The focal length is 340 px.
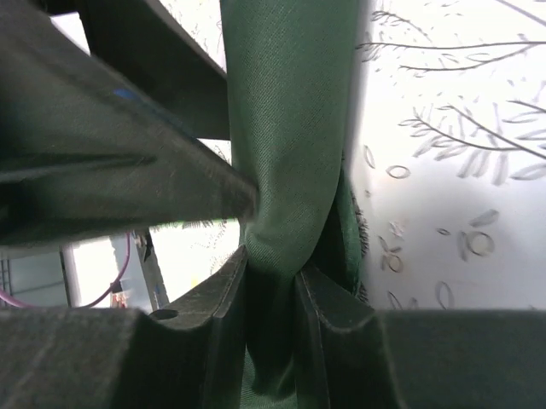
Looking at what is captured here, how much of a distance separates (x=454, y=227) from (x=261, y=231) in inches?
2.21

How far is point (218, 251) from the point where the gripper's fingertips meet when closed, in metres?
0.098

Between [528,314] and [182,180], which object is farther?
[182,180]

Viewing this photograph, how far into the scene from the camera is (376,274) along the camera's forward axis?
4.57 inches

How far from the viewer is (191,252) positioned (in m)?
0.293

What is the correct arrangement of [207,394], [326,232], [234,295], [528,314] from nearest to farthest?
[528,314], [207,394], [234,295], [326,232]

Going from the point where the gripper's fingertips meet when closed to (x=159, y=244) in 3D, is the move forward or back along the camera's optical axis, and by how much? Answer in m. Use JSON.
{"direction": "forward", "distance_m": 0.248}

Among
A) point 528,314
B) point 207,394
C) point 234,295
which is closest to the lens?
point 528,314

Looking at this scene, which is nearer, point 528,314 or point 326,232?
point 528,314

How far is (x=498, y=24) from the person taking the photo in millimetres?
74

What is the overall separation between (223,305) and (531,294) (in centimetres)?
7.2

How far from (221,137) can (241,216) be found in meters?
0.067

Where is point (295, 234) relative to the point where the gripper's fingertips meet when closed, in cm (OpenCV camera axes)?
(0.8, -1.1, -4.2)

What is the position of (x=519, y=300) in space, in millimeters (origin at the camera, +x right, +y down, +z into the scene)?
(59, 22, 79)

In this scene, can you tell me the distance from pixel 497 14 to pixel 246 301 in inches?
4.25

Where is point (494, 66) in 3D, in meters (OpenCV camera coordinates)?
(0.051, -0.033, 0.076)

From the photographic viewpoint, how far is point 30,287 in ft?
5.140

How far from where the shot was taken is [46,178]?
0.313ft

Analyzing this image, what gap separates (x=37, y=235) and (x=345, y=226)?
0.097m

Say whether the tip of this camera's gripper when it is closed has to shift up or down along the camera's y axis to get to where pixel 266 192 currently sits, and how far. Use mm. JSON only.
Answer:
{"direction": "up", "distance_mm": 24}

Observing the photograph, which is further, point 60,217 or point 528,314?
point 60,217

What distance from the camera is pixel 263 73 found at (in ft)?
0.320

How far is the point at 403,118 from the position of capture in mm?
98

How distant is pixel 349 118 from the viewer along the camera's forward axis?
4.56 inches

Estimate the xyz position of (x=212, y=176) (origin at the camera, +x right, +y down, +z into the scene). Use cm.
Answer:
(-1.8, -0.9, 9.7)

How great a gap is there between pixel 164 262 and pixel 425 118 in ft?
1.158

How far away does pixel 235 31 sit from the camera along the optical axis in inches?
3.91
